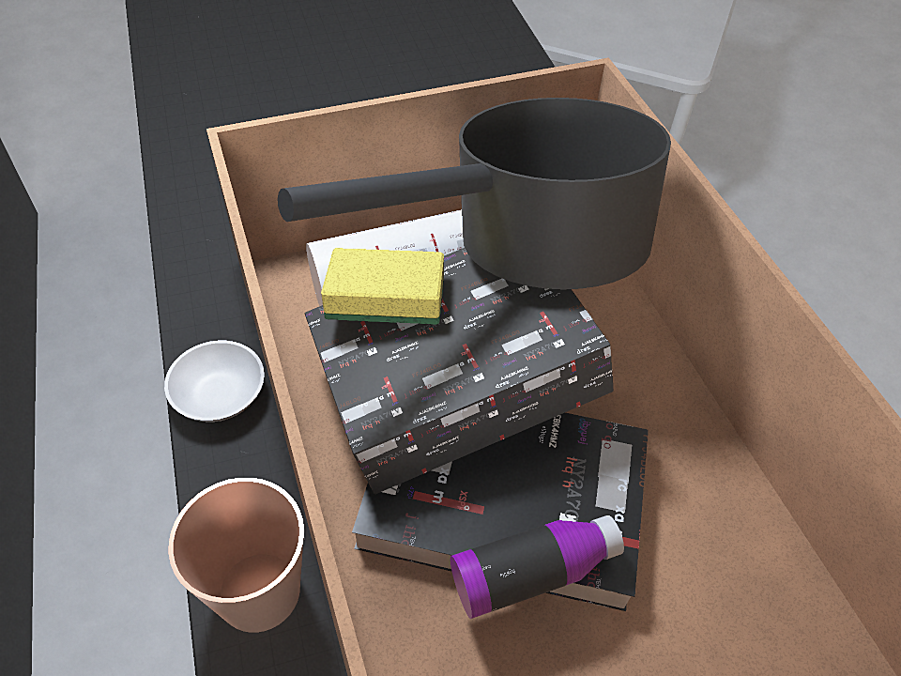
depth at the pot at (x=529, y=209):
603 mm
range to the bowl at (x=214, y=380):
747 mm
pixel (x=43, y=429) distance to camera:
1492 mm
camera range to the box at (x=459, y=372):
631 mm
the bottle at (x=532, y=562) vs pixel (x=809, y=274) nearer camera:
the bottle at (x=532, y=562)
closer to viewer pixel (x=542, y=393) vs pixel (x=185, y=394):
pixel (x=542, y=393)
